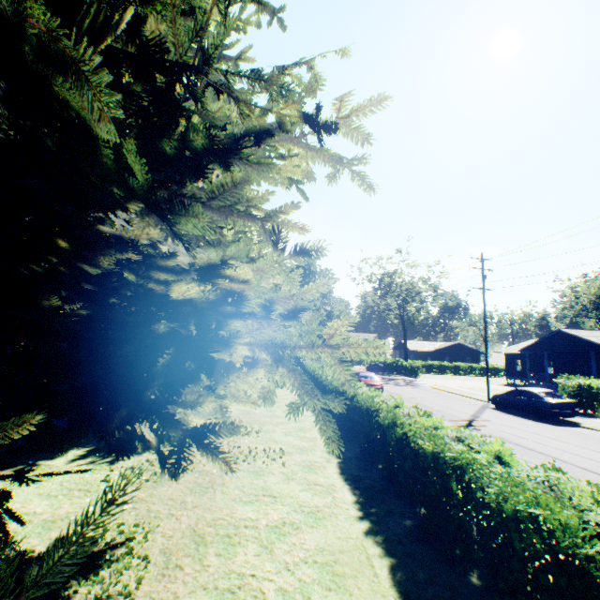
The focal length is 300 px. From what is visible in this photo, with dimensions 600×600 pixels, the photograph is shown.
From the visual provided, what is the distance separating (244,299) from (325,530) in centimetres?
494

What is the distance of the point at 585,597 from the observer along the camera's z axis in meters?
3.15

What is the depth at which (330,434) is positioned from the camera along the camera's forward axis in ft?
10.6

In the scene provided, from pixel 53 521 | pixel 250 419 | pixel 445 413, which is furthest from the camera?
pixel 445 413

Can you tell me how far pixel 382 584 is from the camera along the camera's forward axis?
4316 millimetres

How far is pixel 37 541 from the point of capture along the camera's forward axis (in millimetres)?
4824

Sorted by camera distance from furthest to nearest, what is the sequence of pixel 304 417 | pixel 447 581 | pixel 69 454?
pixel 304 417 → pixel 69 454 → pixel 447 581

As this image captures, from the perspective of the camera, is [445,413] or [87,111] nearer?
[87,111]

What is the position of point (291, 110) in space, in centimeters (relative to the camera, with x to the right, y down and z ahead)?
(-10, -220, 348)

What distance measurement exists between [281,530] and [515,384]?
158ft

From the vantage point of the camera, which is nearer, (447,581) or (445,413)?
(447,581)

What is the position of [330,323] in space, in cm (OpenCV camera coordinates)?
(38, 30, 378)

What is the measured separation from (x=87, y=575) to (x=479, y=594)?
217 inches

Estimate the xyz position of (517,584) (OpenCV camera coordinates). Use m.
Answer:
(2.53, 3.32, 3.50)

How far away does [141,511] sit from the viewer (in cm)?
583

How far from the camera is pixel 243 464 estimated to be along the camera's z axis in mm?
8422

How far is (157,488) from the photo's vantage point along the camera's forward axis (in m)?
6.76

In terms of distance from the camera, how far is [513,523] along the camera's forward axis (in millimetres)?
3500

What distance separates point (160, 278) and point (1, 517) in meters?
2.85

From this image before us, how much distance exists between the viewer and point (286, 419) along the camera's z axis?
46.1 ft

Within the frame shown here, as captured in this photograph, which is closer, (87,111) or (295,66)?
(87,111)

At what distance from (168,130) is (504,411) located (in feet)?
79.0

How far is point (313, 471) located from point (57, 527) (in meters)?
5.54
